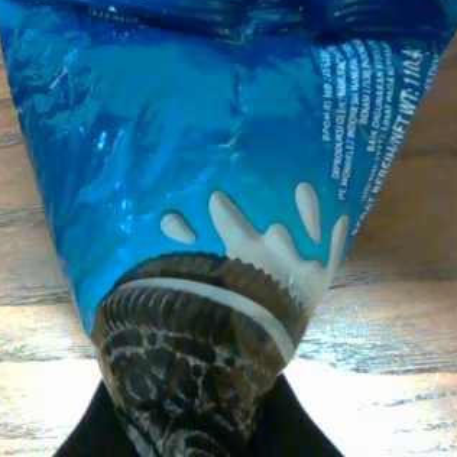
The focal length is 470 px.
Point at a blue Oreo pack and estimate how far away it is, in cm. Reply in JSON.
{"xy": [227, 81], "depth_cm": 6.7}
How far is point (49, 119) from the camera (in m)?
0.07
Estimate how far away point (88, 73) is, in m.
0.07
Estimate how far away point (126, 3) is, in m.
0.07
